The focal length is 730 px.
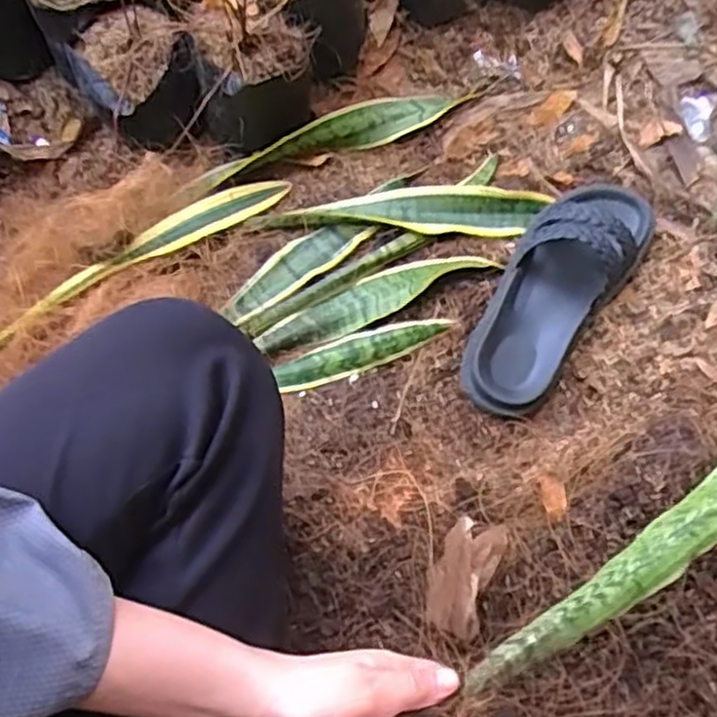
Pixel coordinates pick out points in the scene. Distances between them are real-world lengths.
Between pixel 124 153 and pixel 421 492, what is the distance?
1.512 ft

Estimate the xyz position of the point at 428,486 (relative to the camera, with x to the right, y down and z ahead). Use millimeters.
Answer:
(58, 107, 610)

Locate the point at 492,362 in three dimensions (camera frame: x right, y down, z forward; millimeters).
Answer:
(116, 4, 628)

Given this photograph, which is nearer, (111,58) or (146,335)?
(146,335)

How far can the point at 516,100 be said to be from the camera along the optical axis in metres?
0.76

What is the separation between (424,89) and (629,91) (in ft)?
0.70

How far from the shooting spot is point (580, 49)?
0.76m

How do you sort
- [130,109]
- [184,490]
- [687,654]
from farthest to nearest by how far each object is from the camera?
[130,109], [687,654], [184,490]

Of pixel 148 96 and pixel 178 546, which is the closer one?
pixel 178 546

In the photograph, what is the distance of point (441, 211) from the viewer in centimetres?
70.4

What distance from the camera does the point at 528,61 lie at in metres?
0.77

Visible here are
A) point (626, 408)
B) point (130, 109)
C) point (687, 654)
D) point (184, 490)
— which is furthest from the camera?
point (130, 109)

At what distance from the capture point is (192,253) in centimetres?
67.9

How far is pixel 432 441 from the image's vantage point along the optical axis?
63.4cm

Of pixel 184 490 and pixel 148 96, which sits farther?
pixel 148 96

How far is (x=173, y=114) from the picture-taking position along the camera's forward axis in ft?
2.27

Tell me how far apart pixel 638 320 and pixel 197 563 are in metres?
0.45

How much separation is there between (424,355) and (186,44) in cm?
36.0

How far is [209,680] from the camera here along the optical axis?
1.261 ft

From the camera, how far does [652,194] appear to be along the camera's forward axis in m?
0.72

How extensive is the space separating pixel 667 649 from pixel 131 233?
558mm

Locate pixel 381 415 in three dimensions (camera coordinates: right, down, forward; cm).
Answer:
(2.0, 5.0, 64.3)

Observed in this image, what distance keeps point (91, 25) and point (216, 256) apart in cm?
25.2
